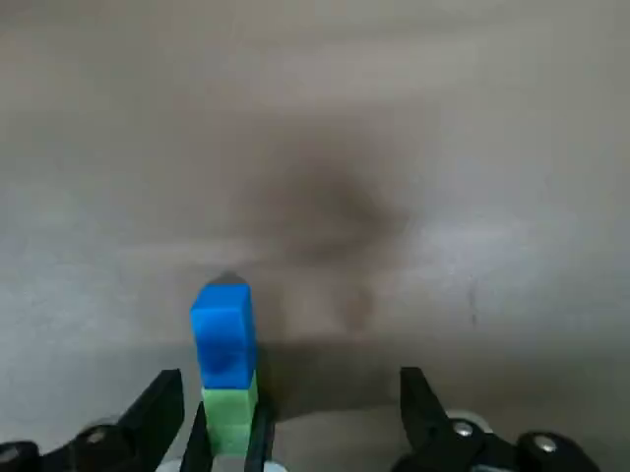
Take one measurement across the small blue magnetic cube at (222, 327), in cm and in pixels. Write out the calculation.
Real size ~ 4.0 cm
Endpoints: (218, 283), (229, 388)
Apparent size = sqrt((229 - 218)**2 + (388 - 283)**2) = 106 px
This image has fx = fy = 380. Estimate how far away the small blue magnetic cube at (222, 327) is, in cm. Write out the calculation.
Distance from the camera = focal length * real size / apparent size = 380 * 4.0 / 106 = 14.3 cm
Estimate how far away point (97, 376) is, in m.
0.174
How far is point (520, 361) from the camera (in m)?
0.170
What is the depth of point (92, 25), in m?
0.126
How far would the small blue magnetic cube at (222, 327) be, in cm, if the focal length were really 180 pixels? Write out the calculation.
Distance from the camera = focal length * real size / apparent size = 180 * 4.0 / 106 = 6.8 cm
